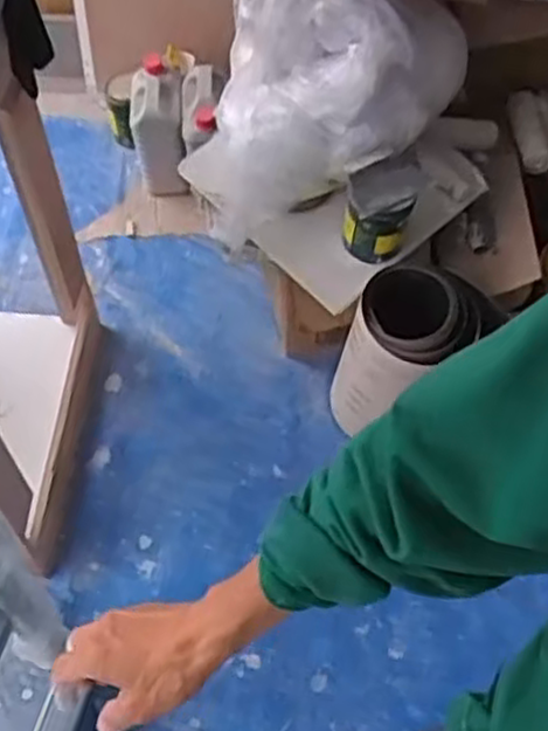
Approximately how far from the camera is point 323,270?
1.507 m

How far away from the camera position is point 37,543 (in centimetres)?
142.0

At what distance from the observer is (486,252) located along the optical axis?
1.648 metres

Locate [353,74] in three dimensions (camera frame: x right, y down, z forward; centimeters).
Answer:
(12.4, -45.3, 142.5)

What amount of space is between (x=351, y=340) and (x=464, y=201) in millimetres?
334

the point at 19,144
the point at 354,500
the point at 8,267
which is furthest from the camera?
the point at 8,267

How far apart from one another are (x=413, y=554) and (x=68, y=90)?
194.8 cm

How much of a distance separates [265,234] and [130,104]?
65.7 cm

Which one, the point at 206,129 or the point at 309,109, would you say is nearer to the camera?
the point at 309,109

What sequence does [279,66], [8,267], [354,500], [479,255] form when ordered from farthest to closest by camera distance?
[8,267]
[479,255]
[279,66]
[354,500]

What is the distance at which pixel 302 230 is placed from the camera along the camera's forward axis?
4.959 ft

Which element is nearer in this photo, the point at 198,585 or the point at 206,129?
the point at 198,585

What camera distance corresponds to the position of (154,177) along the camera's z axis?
1945 millimetres

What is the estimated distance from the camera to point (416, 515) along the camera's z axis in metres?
0.460

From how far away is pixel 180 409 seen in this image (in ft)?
5.544

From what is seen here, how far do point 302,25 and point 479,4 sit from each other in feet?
1.136

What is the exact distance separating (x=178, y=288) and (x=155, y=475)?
0.461 metres

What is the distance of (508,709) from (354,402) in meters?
1.056

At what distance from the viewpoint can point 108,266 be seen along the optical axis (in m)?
1.907

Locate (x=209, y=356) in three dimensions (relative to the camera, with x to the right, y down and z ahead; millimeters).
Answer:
(-132, -14, 1753)

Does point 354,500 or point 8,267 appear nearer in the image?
point 354,500

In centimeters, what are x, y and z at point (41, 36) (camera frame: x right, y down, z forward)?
(-32.1, -44.5, 123.7)

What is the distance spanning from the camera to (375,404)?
1.516 metres
